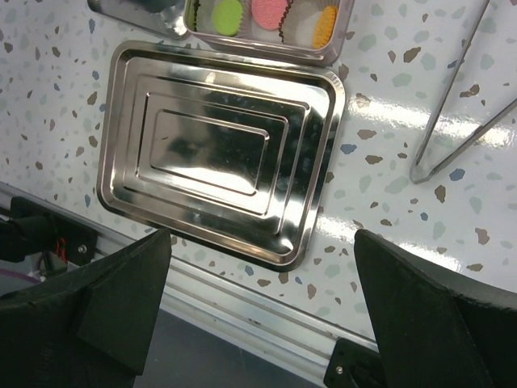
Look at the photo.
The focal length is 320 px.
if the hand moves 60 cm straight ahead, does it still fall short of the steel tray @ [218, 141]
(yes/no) No.
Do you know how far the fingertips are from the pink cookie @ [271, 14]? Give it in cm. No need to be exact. 32 cm.
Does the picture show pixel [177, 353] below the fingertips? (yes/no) Yes.
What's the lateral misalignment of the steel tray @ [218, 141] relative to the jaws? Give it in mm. Left by 62 mm.
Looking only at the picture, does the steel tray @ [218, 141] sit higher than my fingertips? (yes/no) Yes.
